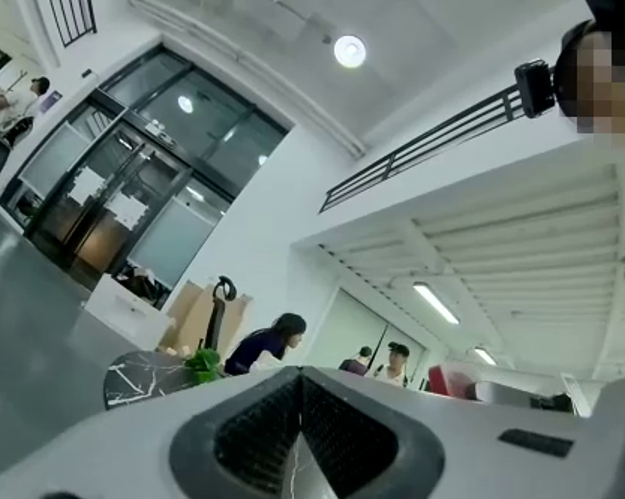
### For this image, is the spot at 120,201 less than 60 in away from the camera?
no

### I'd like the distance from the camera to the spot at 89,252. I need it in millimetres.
approx. 2554 mm

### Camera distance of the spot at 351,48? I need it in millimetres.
approx. 2949 mm

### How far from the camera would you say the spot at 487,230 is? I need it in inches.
approx. 76.7 in

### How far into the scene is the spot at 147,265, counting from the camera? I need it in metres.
approx. 2.977 m

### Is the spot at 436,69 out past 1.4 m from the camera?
yes

